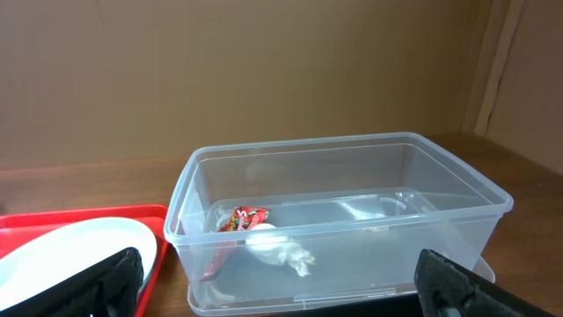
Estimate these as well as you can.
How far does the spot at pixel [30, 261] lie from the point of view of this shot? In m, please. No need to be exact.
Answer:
0.33 m
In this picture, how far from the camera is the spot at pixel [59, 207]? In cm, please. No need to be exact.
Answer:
45 cm
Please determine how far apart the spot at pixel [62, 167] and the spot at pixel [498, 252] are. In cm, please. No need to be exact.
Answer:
76 cm
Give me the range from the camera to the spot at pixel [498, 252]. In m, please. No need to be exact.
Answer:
0.34 m
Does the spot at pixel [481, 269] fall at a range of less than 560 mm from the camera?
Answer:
yes
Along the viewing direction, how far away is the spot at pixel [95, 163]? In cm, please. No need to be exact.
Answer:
60 cm
